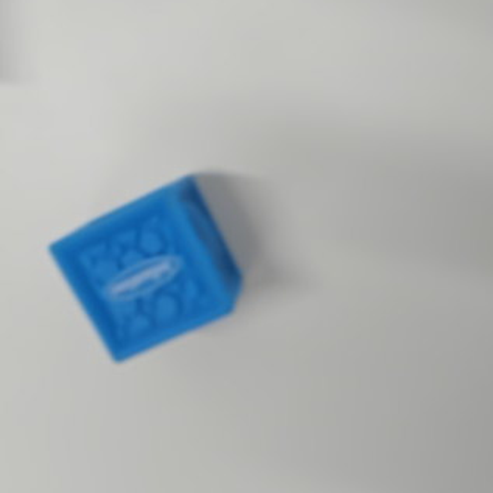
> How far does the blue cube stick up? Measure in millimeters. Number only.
49
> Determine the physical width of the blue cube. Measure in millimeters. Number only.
63
